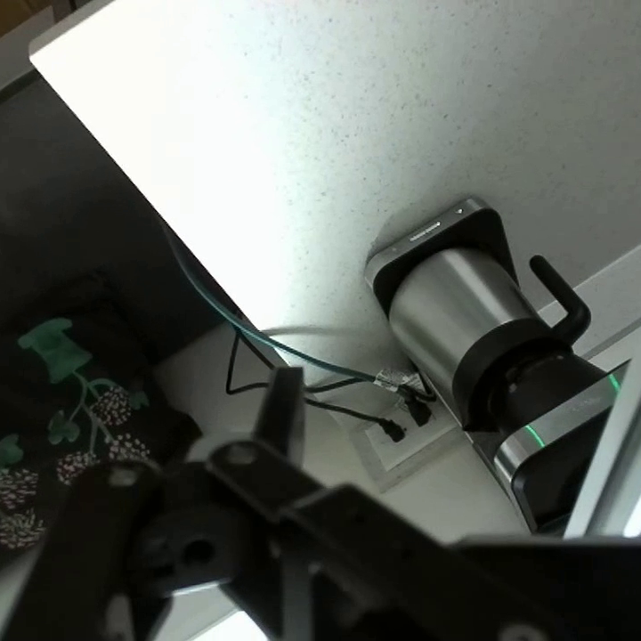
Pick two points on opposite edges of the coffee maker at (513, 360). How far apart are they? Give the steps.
Actual size: about 18.2 cm
Opposite edges: (447, 407), (588, 308)
Size in pixels = sqrt((588 - 447)^2 + (407 - 308)^2) = 172 px
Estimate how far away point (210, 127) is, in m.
0.603
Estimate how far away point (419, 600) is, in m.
0.074
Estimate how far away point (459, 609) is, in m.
0.072
